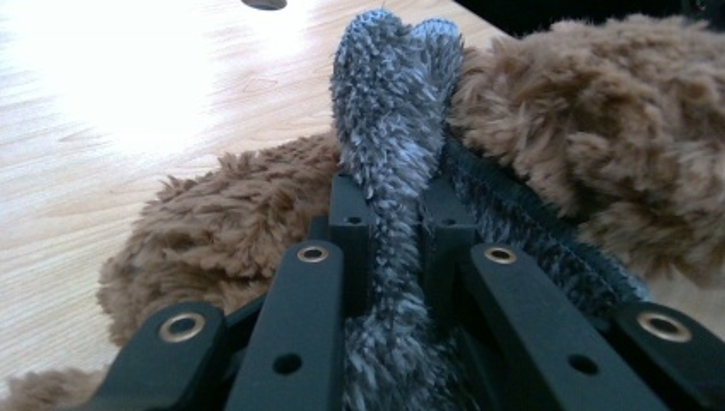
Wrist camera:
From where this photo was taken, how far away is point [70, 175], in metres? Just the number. 0.218
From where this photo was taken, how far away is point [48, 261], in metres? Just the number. 0.185
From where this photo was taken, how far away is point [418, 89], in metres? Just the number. 0.102
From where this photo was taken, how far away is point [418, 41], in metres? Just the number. 0.105
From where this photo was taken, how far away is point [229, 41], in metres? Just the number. 0.337
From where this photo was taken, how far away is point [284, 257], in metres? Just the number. 0.076
